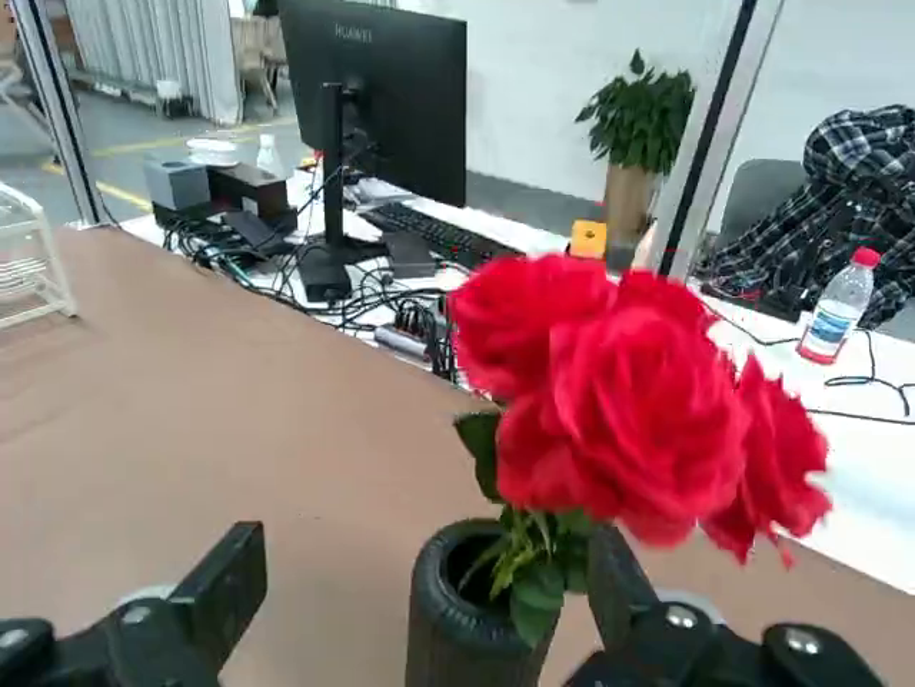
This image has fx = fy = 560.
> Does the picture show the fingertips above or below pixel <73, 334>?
below
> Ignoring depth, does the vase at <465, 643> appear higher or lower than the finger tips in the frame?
lower
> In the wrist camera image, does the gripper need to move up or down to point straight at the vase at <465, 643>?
down
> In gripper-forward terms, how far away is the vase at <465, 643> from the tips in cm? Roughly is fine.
13 cm
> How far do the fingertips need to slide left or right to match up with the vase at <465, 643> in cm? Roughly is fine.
1 cm right
